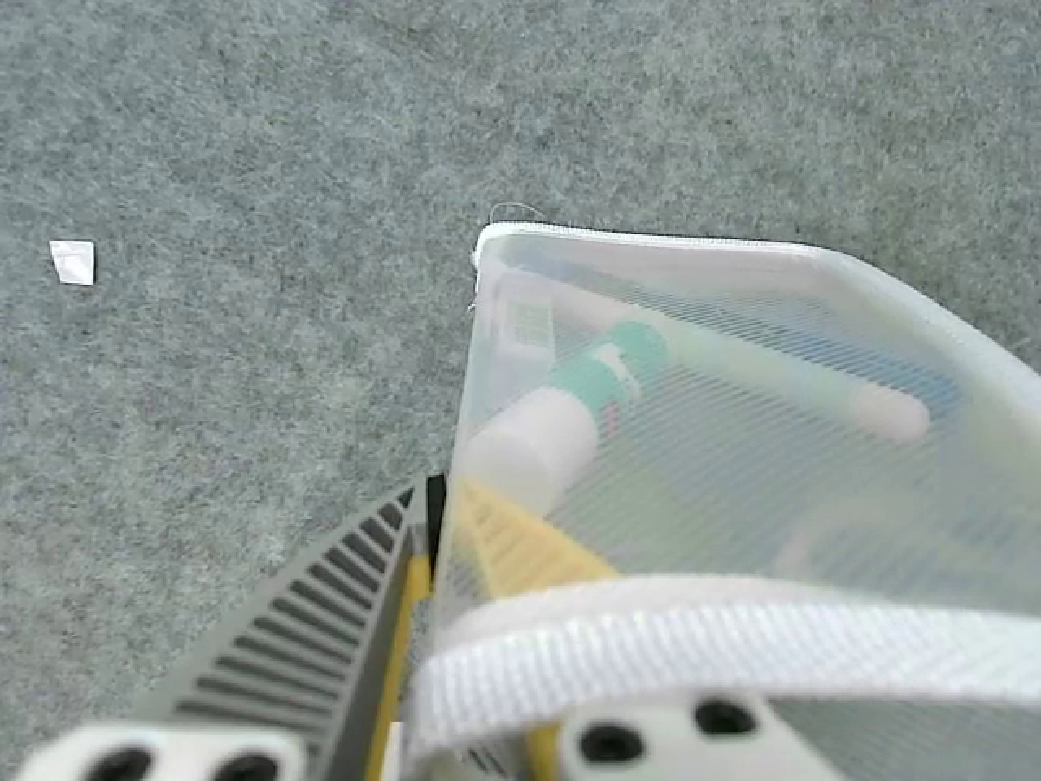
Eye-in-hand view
Which sits further from the lens, the grey table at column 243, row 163 or the long pale tube?
The grey table
Can you estimate how wide the small white scrap actually is?
Around 1.3 centimetres
